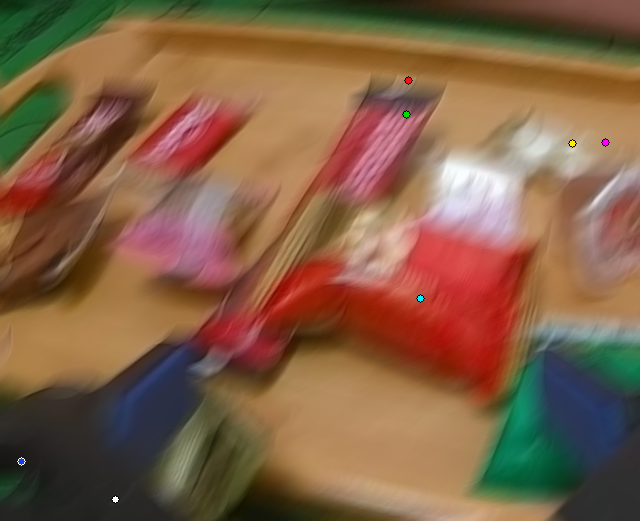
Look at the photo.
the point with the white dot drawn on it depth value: 6.9 cm
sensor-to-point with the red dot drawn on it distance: 34.8 cm
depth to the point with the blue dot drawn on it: 8.4 cm
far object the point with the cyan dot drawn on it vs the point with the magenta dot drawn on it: The point with the magenta dot drawn on it
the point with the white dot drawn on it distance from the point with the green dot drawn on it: 24.0 cm
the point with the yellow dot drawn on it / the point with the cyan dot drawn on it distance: 11.9 cm
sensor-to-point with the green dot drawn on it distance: 28.4 cm
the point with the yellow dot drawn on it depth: 27.3 cm
